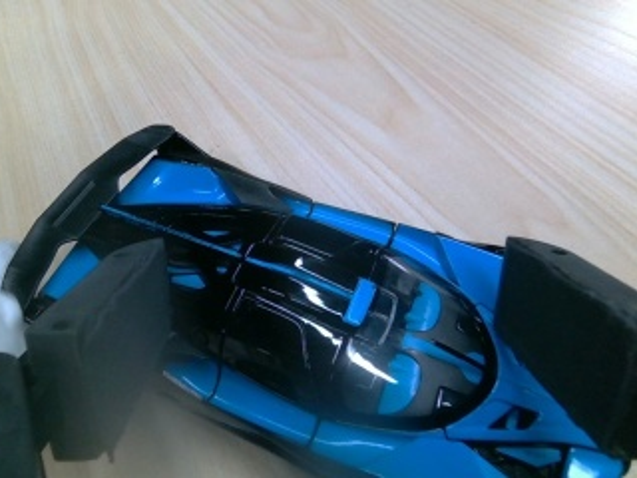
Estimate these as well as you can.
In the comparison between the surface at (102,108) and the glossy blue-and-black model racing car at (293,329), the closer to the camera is the glossy blue-and-black model racing car at (293,329).
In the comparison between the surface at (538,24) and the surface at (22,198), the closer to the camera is the surface at (22,198).
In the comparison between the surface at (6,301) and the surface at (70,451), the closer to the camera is the surface at (70,451).
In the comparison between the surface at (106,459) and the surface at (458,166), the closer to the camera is the surface at (106,459).
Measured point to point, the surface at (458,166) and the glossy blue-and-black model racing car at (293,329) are 10.1 centimeters apart.
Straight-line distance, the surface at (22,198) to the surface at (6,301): 9.5 centimeters.
